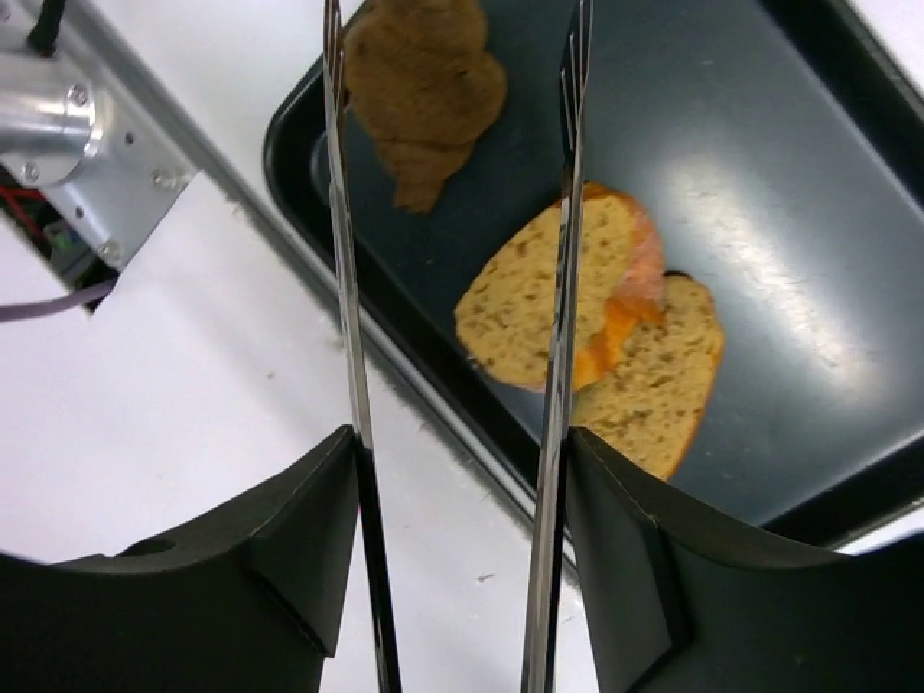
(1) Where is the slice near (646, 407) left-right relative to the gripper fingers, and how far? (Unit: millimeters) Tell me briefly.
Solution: From here, 85 millimetres to the right.
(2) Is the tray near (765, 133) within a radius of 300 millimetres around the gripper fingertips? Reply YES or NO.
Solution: YES
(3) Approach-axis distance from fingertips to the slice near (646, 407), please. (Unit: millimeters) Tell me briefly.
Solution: Approx. 74 millimetres.
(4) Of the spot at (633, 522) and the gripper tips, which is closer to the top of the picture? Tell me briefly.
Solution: The gripper tips are nearer the top of the picture than the spot at (633, 522).
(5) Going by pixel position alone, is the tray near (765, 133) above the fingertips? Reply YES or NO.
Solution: YES.
